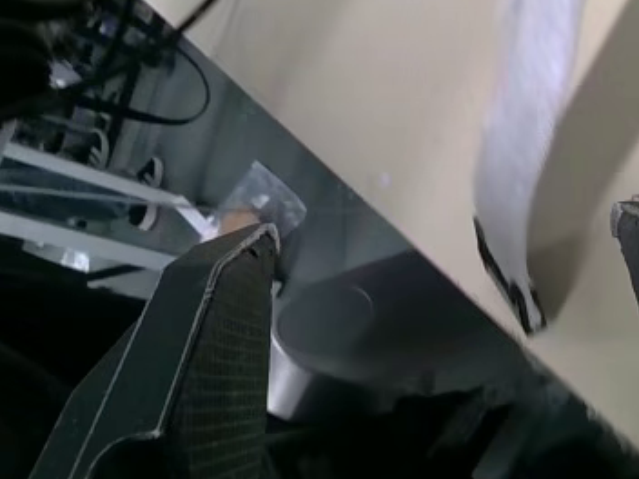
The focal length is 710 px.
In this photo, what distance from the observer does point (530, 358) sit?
147 mm

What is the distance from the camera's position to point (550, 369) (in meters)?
0.139

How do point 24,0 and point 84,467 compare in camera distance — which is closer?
point 84,467

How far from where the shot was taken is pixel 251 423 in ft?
0.287

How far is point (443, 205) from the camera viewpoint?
7.08 inches

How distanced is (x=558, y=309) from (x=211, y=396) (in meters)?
0.088

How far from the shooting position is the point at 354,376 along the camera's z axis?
1.414ft

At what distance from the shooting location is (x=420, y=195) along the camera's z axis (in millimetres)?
189

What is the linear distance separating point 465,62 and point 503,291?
0.072 metres

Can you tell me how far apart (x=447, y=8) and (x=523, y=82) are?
85mm

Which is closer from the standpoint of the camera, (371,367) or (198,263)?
(198,263)

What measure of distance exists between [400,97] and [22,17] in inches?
7.00

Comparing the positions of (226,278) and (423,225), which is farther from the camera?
(423,225)

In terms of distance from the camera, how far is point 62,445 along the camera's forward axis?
0.067 m

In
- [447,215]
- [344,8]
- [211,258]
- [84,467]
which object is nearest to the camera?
[84,467]

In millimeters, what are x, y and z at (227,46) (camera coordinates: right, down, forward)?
(-40, -85, 312)

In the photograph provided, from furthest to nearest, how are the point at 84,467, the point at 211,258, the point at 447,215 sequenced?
the point at 447,215 → the point at 211,258 → the point at 84,467

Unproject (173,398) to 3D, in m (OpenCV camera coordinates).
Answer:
(-0.013, 0.014, 0.067)

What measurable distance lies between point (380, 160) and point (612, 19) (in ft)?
0.262

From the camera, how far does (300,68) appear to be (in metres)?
0.259

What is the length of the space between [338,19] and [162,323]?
193 mm

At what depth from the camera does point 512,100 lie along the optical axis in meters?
0.129

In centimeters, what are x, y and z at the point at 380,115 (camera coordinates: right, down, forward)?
(1.8, -3.8, 21.4)
